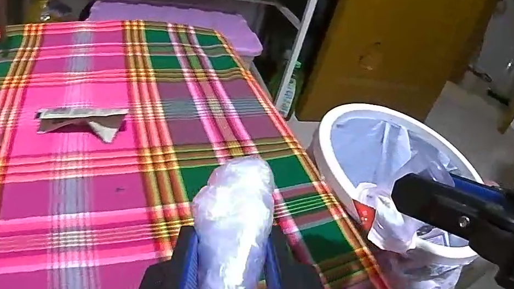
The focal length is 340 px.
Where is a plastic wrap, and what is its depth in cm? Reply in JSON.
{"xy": [232, 208], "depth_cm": 11.3}
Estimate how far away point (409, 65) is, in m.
1.301
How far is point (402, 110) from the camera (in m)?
1.496
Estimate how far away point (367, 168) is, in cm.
45.2
